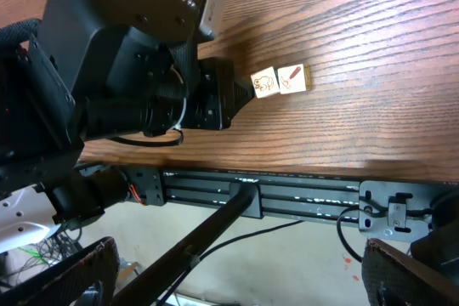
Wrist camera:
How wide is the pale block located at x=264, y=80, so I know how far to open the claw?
3 cm
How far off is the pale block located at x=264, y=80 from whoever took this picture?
33 cm
